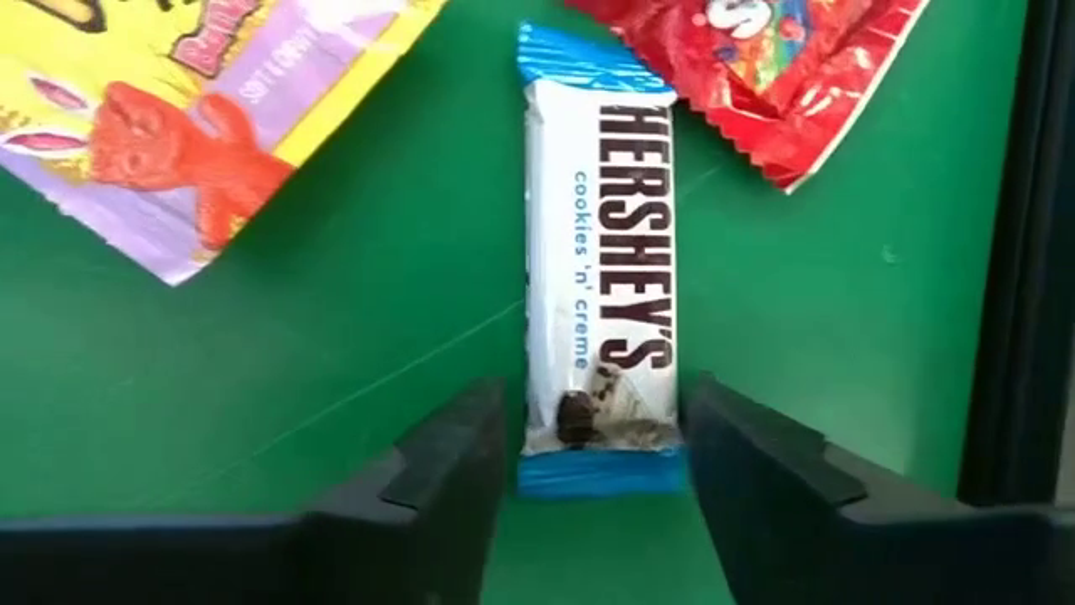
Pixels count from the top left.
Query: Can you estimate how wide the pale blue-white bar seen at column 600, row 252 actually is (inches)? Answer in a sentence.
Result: A gripper closing on the pale blue-white bar seen at column 600, row 252 needs an opening of about 1.1 in.
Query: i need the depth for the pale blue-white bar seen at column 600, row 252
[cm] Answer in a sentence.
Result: The z-distance from the camera to the pale blue-white bar seen at column 600, row 252 is 9.7 cm.
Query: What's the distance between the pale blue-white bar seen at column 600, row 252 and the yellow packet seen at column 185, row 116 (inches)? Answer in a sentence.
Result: Measured in 3D, the distance from the pale blue-white bar seen at column 600, row 252 to the yellow packet seen at column 185, row 116 is 2.6 in.
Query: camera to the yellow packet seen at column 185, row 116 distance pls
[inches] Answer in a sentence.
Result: The yellow packet seen at column 185, row 116 has a depth from the camera of 3.1 in.
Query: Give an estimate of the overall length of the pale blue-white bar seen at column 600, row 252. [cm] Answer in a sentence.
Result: End to end, the pale blue-white bar seen at column 600, row 252 spans about 8.3 cm.
